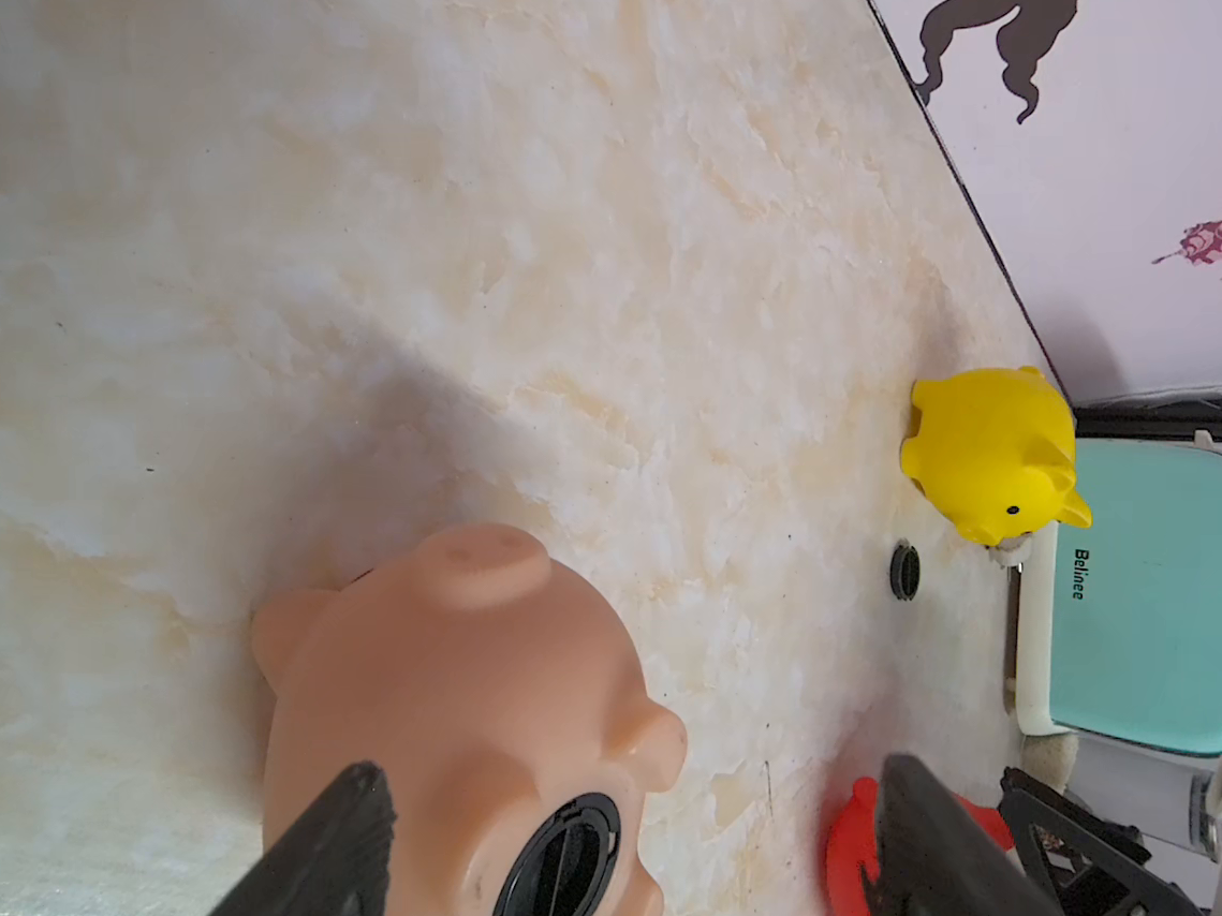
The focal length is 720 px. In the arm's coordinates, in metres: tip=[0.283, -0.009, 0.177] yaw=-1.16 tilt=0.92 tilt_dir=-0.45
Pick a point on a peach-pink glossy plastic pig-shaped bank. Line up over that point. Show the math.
Peach-pink glossy plastic pig-shaped bank: pixel (462, 675)
Spot straight below the gripper: (227, 611)
Error right in the image ≈ 0.024 m
Error up in the image ≈ -0.005 m
Image right, in the arm's axes = (cos(yaw), sin(yaw)) = (cos(-1.16), sin(-1.16)) = (0.399, -0.917)
Image up, in the arm's axes = (-sin(yaw), cos(yaw)) = (0.917, 0.399)
Move = error right · image right + error up · image up = 0.024 · (0.399, -0.917) + (-0.005) · (0.917, 0.399) = (0.005, -0.024) m
New position = tip + move = (0.283, -0.009) + (0.005, -0.024) = (0.288, -0.033) m
Length of the move = √(0.005² + (-0.024)²) = 0.025 m
Already lined up (within 0.02 m)? 0.025 ≥ 0.02, so no
